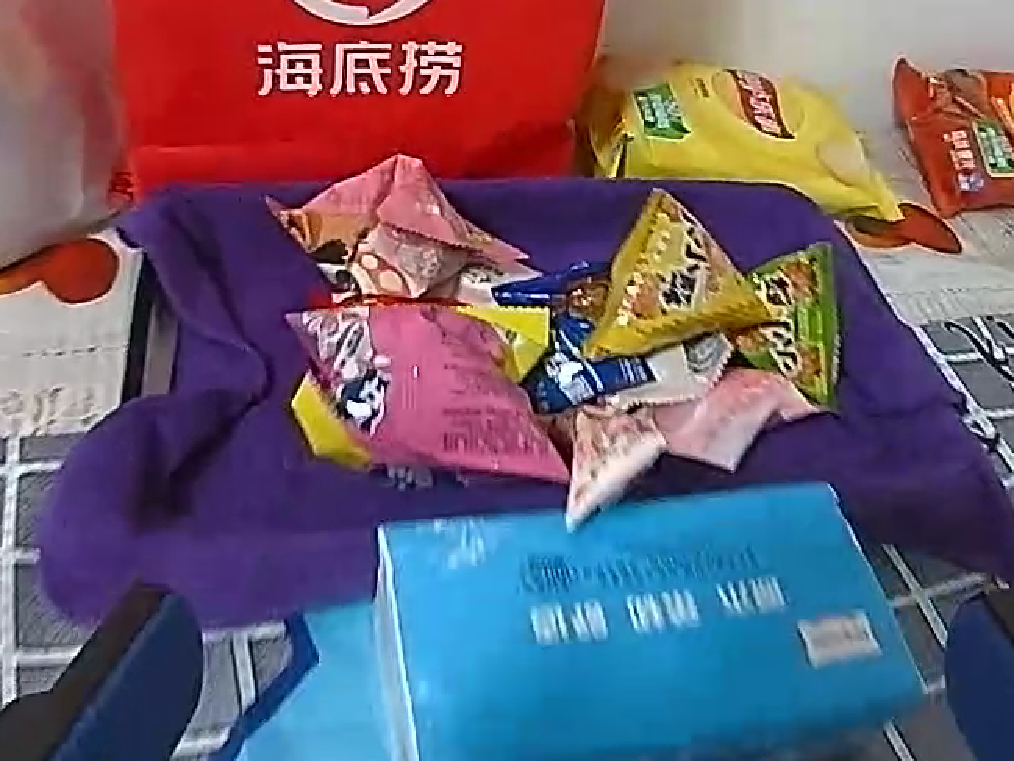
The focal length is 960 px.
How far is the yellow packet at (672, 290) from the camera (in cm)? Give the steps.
True size: about 6.6 cm
Edges: (597, 357), (721, 247)
Size in the image = sqrt((721 - 597)^2 + (357 - 247)^2) = 166 px
Depth = focal length * true size / size in the image = 960 * 6.6 / 166 = 38.2 cm
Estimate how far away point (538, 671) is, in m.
0.251
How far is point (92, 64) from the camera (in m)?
0.430
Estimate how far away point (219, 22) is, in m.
0.390
